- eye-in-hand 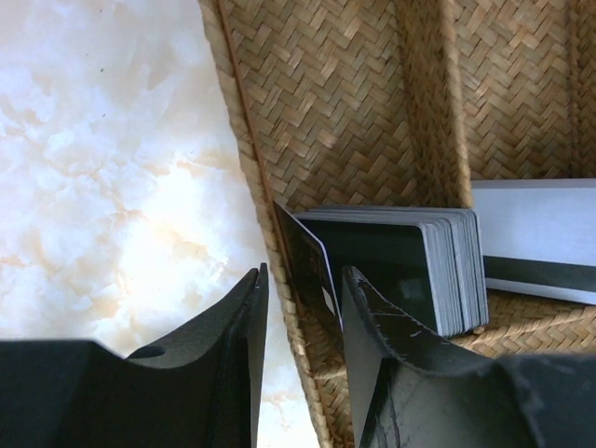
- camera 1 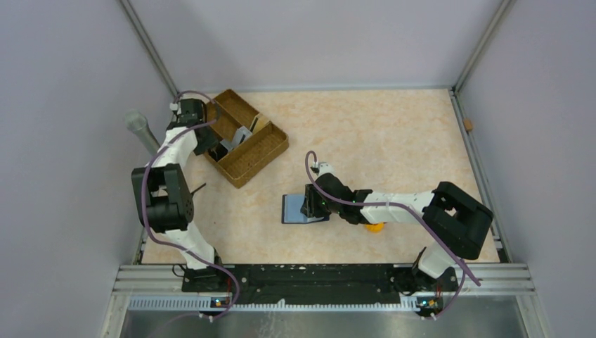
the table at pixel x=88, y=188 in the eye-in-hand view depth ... 8.5 inches.
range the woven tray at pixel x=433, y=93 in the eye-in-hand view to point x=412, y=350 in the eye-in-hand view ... 5.1 inches.
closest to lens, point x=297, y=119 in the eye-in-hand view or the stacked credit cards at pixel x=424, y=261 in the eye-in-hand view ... The stacked credit cards at pixel x=424, y=261 in the eye-in-hand view.
